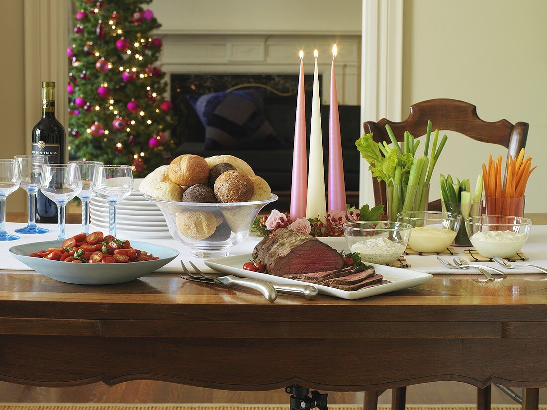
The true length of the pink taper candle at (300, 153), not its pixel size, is 32 cm.
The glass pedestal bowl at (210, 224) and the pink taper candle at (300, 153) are 27 cm apart.
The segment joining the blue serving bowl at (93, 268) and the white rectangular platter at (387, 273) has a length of 49 cm.
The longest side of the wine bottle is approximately 31 cm.
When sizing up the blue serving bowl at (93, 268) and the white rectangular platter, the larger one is the white rectangular platter.
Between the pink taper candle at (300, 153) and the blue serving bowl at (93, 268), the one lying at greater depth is the pink taper candle.
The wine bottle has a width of 7 cm.
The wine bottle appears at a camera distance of 201 cm.
